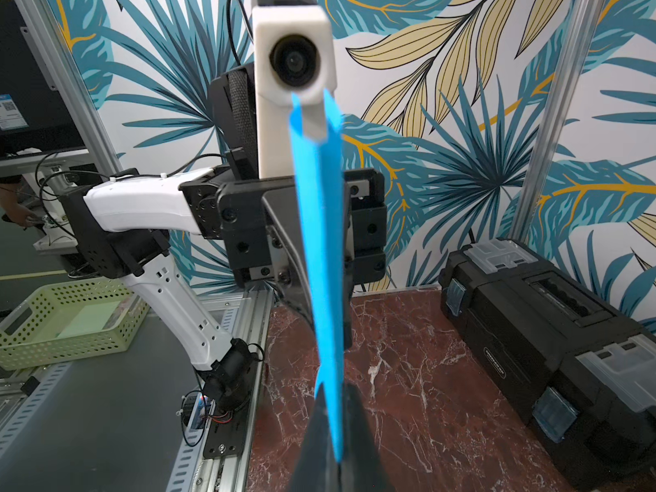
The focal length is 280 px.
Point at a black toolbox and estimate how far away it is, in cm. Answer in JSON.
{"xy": [571, 332], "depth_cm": 44.7}
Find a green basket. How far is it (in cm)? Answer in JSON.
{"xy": [58, 327], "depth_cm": 75.8}
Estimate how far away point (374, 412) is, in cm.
54.5
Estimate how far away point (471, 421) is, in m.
0.523
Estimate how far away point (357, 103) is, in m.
0.599
